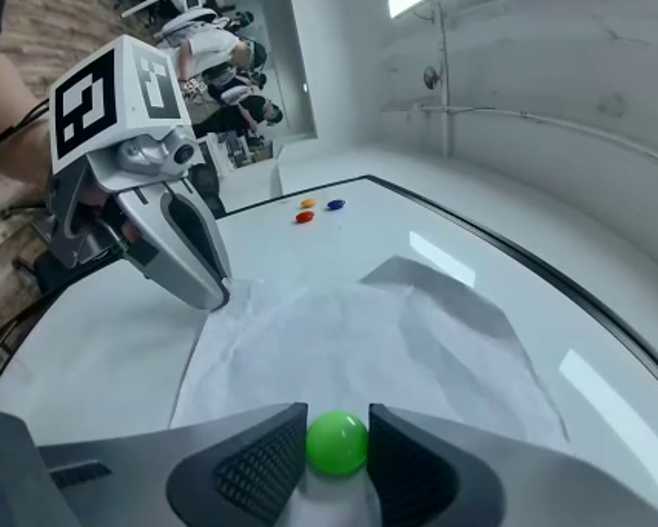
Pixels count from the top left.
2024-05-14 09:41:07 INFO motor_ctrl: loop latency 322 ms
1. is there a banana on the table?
no, no banana there
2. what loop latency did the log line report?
the log reported a loop latency of 322 ms.
3. From where the camera stands, is the paper @ column 356, row 339 or the point @ column 339, row 446 closer?
point @ column 339, row 446
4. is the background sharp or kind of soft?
it's kind of soft and blurry, especially around the people.
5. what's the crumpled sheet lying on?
a glossy white table
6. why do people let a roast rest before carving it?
resting helps the meat hold onto its juices when you slice it.
7. Q: distance between point column 515, row 190 and the point @ column 339, row 446 (cm)?
184.5
8. What distance separates the paper @ column 356, row 339 from point column 182, row 376 (cm)?
13.6
9. What's the straight distance from point column 339, row 464 over to point column 541, row 382 (cm)?
11.6
